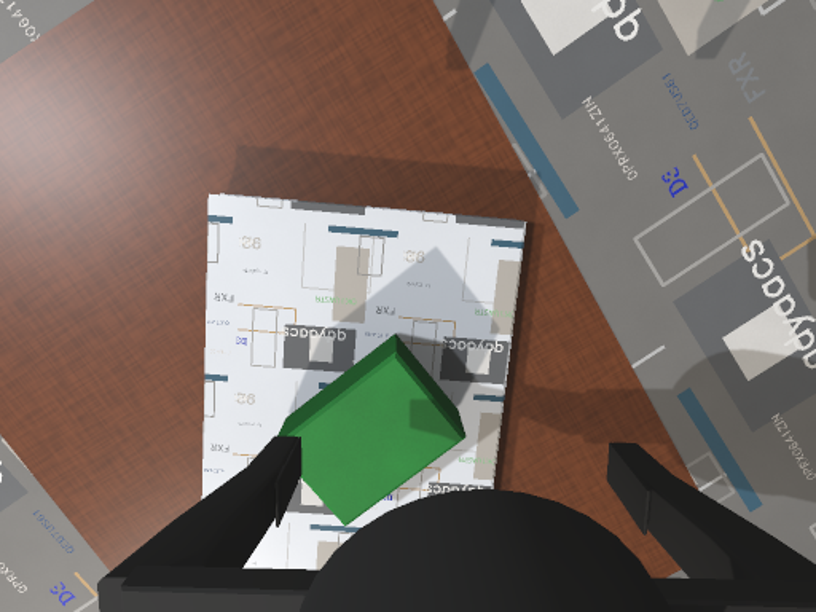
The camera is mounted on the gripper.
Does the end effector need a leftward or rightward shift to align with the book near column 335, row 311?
Left.
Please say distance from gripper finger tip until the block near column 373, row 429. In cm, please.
6.1 centimeters.
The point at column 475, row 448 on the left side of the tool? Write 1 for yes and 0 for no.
0
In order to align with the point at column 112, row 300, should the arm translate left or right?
Left.
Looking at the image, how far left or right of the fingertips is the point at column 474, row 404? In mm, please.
Right: 13 millimeters.
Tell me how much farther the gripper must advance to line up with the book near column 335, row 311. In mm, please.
82 millimeters.
